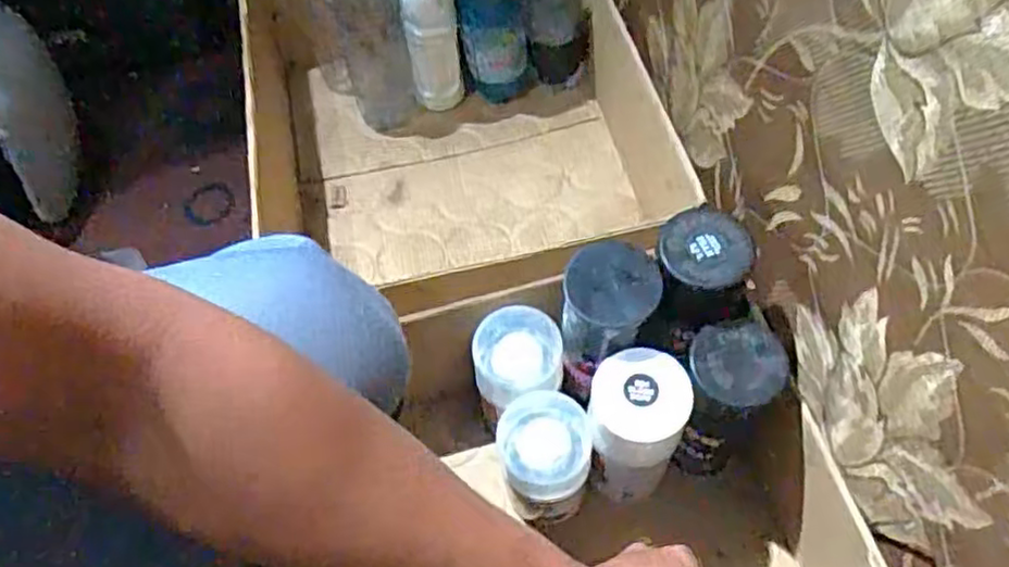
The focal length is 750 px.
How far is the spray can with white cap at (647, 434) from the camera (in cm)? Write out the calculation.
Edges: (636, 347), (636, 500)
Real size ≈ 11.0 cm
Size in the image = 500 - 347 = 153 px
Depth = focal length * real size / size in the image = 750 * 11.0 / 153 = 53.9 cm
